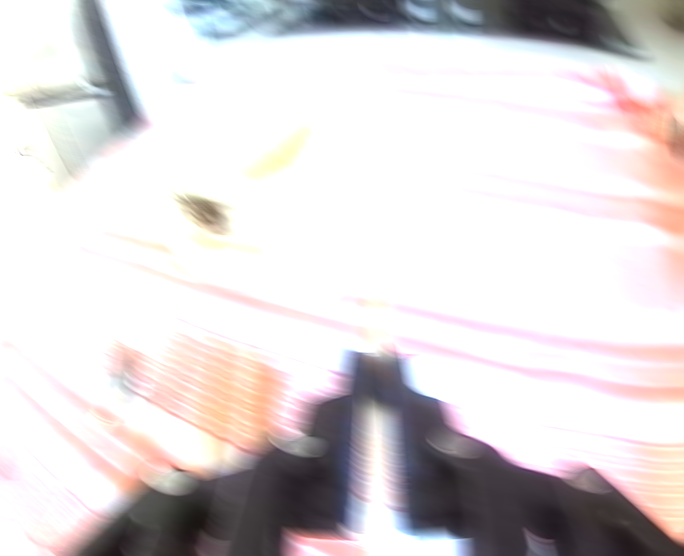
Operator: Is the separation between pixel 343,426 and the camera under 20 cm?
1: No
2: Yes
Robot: 2
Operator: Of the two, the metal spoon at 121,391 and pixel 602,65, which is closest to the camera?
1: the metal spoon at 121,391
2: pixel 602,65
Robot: 1
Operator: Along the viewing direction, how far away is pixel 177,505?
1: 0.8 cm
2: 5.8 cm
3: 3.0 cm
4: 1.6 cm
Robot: 2
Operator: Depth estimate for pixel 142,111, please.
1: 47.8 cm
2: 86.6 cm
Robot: 2
